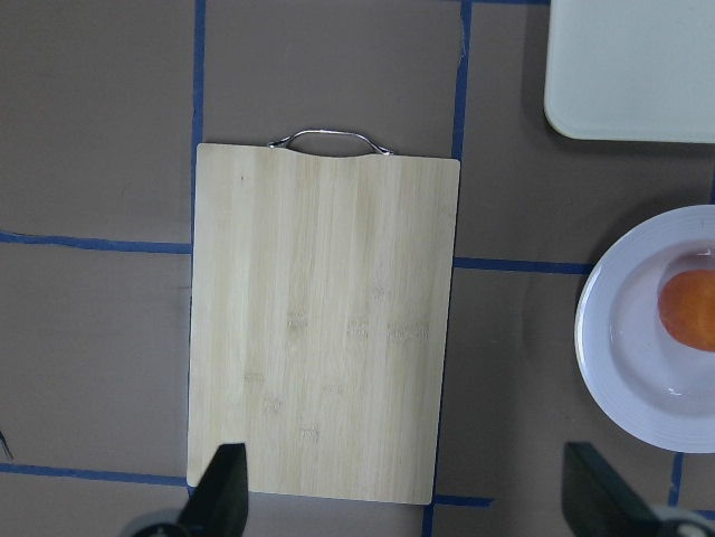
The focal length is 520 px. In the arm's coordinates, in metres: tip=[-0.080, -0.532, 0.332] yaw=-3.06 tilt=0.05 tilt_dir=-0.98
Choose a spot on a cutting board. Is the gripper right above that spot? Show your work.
Cutting board: at (324, 252)
Where the gripper would land: (384, 306)
Error right in the image ≈ -0.056 m
Error up in the image ≈ 0.053 m
Image right, in the arm's axes = (cos(yaw), sin(yaw)) = (cos(-3.06), sin(-3.06)) = (-0.997, -0.082)
Image up, in the arm's axes = (-sin(yaw), cos(yaw)) = (0.082, -0.997)
Move = error right · image right + error up · image up = -0.056 · (-0.997, -0.082) + 0.053 · (0.082, -0.997) = (0.060, -0.048) m
New position = tip + move = (-0.080, -0.532) + (0.060, -0.048) = (-0.020, -0.580) m
Distance to move = √(0.060² + (-0.048)²) = 0.077 m
Lined up (within 0.02 m)? 0.077 ≥ 0.02, so no
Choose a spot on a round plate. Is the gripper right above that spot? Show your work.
Round plate: at (649, 380)
Where the gripper would land: (384, 306)
Error right in the image ≈ 0.247 m
Error up in the image ≈ -0.074 m
Image right, in the arm's axes = (cos(yaw), sin(yaw)) = (cos(-3.06), sin(-3.06)) = (-0.997, -0.082)
Image up, in the arm's axes = (-sin(yaw), cos(yaw)) = (0.082, -0.997)
Move = error right · image right + error up · image up = 0.247 · (-0.997, -0.082) + (-0.074) · (0.082, -0.997) = (-0.252, 0.054) m
New position = tip + move = (-0.080, -0.532) + (-0.252, 0.054) = (-0.332, -0.478) m
Distance to move = √((-0.252)² + 0.054²) = 0.258 m
Lined up (within 0.02 m)? 0.258 ≥ 0.02, so no
